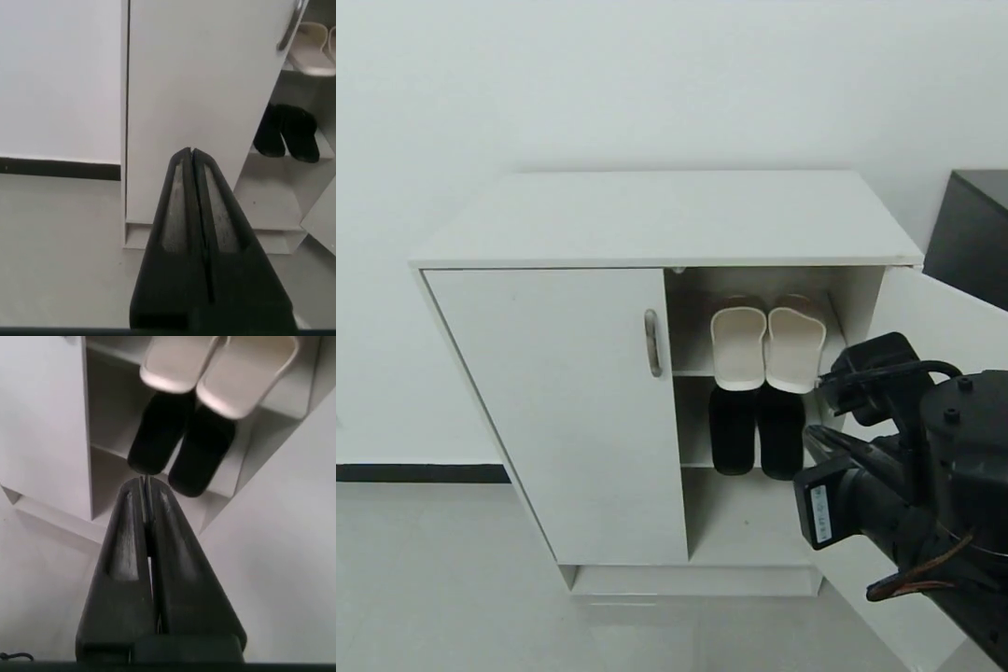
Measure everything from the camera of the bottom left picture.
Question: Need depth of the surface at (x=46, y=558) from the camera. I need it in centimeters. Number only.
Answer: 81.6

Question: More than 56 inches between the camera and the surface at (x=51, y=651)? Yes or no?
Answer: No

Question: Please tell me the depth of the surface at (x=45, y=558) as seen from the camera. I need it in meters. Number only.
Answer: 0.816

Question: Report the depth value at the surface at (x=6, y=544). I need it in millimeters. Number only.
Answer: 815

